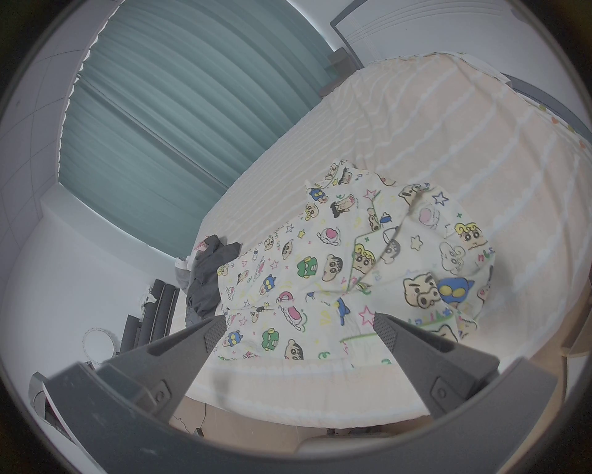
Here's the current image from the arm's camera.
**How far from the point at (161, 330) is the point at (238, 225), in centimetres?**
~213.0 cm.

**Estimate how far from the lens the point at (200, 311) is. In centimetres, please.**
~47.0 cm.

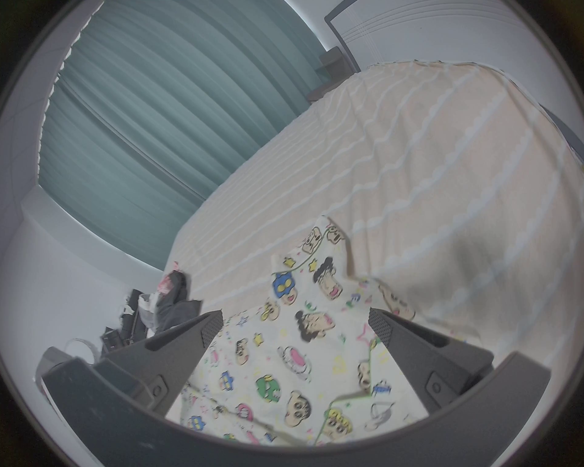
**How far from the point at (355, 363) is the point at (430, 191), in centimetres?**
~25.4 cm.

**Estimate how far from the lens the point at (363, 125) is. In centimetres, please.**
~33.2 cm.

